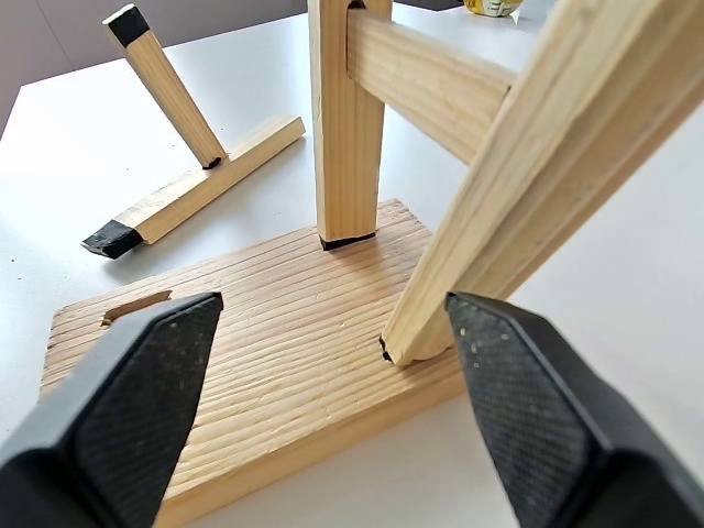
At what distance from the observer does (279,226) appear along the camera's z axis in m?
0.267

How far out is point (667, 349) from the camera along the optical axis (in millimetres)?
168

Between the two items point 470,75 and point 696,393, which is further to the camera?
point 696,393

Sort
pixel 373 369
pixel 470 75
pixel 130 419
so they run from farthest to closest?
pixel 373 369, pixel 470 75, pixel 130 419

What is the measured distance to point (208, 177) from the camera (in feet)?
0.951

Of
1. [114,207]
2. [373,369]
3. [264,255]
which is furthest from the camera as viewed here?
[114,207]

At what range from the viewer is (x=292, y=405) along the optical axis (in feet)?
0.475

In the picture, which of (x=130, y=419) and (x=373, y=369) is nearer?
(x=130, y=419)

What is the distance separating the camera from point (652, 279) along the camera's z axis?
0.195 metres

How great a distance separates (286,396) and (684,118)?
15.0cm

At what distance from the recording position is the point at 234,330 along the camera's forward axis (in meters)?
0.173

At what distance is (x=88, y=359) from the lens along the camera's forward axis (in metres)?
0.063

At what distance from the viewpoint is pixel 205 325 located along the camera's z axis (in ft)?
0.301

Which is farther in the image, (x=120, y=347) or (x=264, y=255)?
(x=264, y=255)

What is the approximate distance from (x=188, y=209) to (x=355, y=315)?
191 millimetres

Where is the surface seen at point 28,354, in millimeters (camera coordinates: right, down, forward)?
(-199, 45, 206)

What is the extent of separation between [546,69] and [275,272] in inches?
6.35

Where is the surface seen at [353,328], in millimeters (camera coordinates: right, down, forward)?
(3, 23, 167)

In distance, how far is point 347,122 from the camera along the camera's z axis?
164 mm

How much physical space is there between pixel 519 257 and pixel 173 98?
274 millimetres

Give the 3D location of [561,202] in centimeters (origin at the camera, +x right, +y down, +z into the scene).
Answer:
(4.9, -1.8, 7.7)

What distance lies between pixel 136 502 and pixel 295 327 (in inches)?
4.36

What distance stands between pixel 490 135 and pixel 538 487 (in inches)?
2.83
